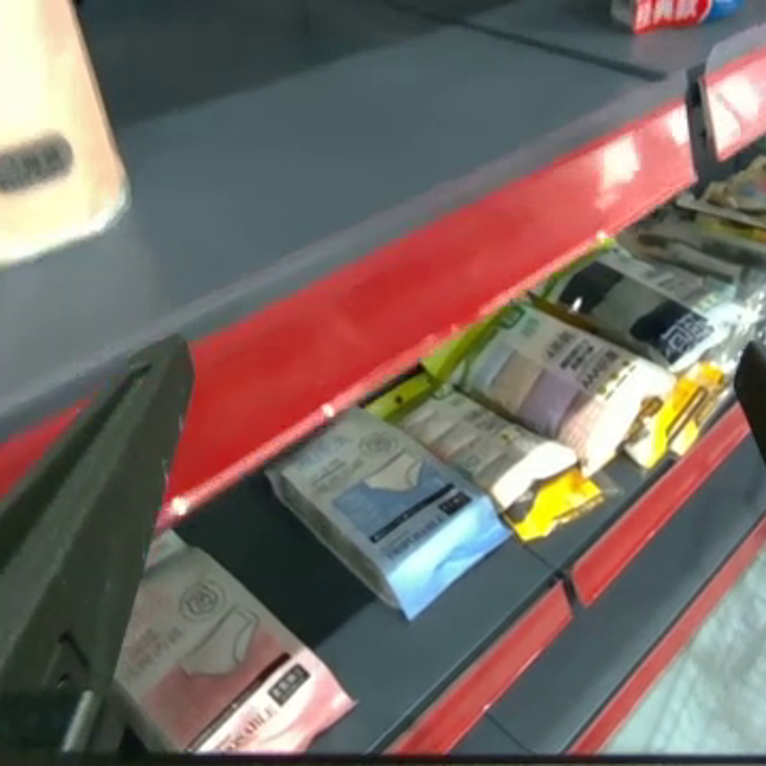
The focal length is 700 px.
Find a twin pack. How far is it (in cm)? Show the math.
Pixel: (390, 507)
Edge pixels: (338, 554), (434, 458)
Span in pixels = sqrt((434 - 338)^2 + (554 - 458)^2) = 136 px
Real span: about 12.4 cm
Depth = focal length * real span / span in pixels = 700 * 12.4 / 136 = 63.8 cm
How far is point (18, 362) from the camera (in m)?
0.18
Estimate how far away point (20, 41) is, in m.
0.19
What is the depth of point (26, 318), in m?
0.20
